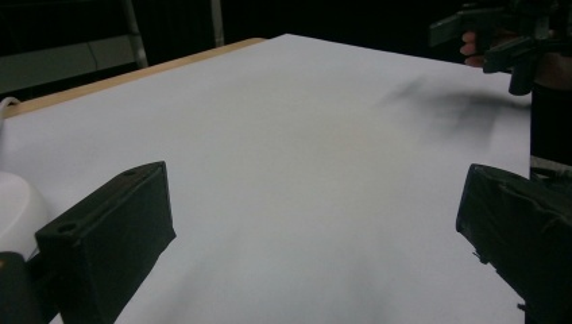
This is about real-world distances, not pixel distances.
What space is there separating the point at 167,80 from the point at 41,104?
0.17m

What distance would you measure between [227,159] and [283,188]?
6.7cm

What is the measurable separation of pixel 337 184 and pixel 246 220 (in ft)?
0.28

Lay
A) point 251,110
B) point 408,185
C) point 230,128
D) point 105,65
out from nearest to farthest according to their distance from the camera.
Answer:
point 408,185 → point 230,128 → point 251,110 → point 105,65

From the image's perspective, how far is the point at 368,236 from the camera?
8.18 inches

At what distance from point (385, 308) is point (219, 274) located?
3.92 inches

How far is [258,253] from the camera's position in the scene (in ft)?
0.64

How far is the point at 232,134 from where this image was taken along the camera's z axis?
0.32m

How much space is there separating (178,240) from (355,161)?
17.1 centimetres

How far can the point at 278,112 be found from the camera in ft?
1.20

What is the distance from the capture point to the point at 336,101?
0.39 meters

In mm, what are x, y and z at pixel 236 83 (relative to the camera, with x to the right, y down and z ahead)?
(-75, -120, 443)

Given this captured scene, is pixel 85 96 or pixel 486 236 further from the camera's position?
pixel 85 96

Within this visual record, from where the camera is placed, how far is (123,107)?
36.6cm

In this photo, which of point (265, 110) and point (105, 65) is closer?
point (265, 110)

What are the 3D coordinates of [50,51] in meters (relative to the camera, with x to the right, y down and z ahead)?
(-1.117, -0.523, 1.378)

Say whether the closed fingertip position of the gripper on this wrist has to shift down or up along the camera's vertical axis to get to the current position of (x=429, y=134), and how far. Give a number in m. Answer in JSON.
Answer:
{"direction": "up", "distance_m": 0.039}

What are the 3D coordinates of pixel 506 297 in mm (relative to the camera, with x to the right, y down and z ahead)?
(131, 81, 173)

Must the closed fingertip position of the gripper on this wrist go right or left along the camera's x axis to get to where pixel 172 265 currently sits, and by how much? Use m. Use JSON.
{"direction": "left", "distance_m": 0.082}

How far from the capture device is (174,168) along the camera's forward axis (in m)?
0.27

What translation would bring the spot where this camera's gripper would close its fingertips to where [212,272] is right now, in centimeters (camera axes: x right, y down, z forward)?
(-5.5, 6.1, 6.8)

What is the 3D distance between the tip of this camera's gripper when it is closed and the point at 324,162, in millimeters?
168

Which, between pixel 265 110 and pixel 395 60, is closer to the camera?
pixel 265 110

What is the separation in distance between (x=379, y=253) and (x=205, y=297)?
114 mm

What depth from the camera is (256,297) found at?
0.17 m

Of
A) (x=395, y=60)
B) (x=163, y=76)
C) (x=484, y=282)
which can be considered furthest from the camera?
(x=395, y=60)

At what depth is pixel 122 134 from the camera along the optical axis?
0.31 meters
